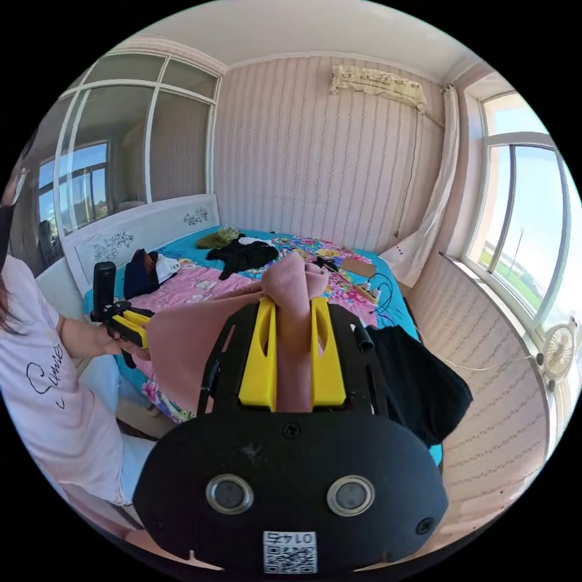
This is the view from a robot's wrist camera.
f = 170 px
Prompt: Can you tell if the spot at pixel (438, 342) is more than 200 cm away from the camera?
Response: no

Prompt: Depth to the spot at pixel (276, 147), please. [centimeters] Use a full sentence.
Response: The z-distance from the camera to the spot at pixel (276, 147) is 132.4 cm.

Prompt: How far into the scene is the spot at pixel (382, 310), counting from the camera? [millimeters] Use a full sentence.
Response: The range from the camera to the spot at pixel (382, 310) is 888 mm.

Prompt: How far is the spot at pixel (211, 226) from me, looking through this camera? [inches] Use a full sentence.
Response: The distance from the camera to the spot at pixel (211, 226) is 71.4 in.

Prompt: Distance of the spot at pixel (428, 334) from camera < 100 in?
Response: yes

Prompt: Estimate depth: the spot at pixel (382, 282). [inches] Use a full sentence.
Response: The distance from the camera to the spot at pixel (382, 282) is 45.7 in.

